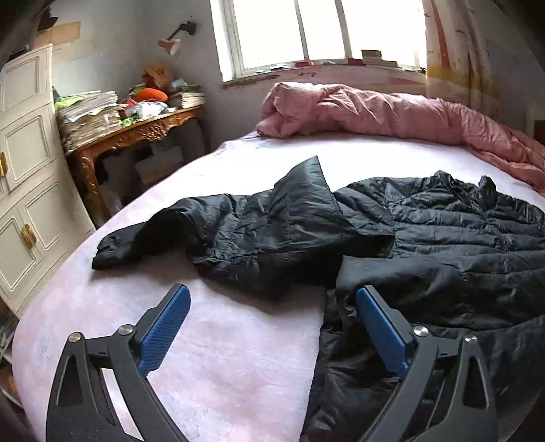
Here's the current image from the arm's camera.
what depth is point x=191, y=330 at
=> 0.165 metres
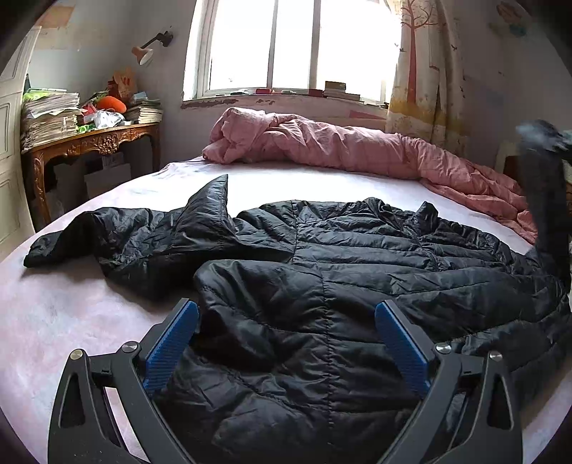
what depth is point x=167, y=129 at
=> 1.133 metres
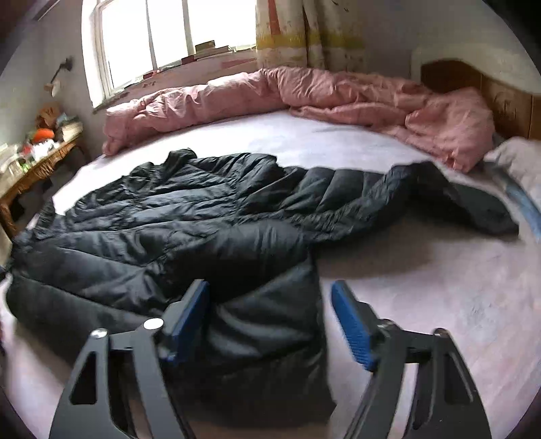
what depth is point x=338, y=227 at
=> 0.196 metres
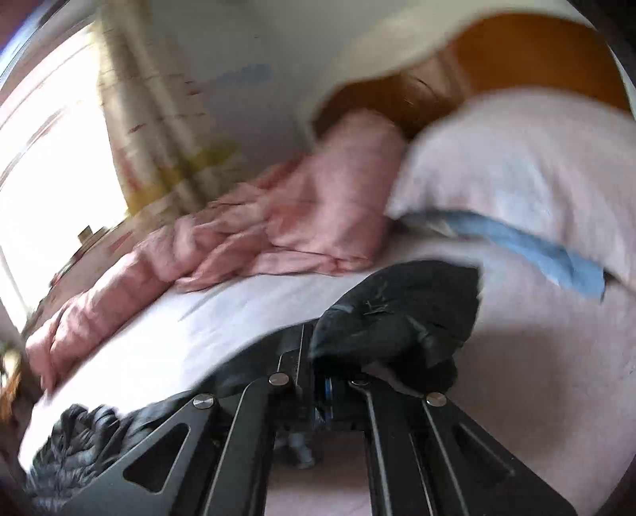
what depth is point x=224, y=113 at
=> 0.976 metres
